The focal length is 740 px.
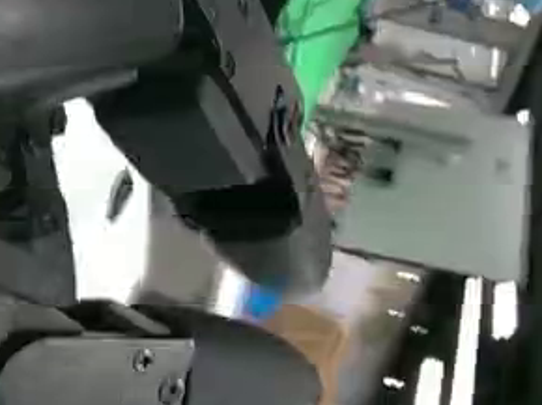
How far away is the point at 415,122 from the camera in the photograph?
5.148ft

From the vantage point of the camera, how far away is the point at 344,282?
6.20m

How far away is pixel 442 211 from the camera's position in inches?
57.32

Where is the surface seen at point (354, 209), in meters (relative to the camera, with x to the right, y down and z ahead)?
(0.160, 0.017, 1.476)

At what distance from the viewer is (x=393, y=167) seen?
1537 mm

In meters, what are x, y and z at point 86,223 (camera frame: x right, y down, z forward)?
(-0.163, 0.018, 0.642)

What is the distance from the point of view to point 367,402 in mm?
5638

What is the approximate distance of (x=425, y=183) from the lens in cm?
150.4

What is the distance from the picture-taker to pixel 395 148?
5.157ft

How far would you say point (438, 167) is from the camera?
1.53 meters

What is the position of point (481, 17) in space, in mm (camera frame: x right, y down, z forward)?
(1661, -1474, 6163)

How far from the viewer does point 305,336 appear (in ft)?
4.74
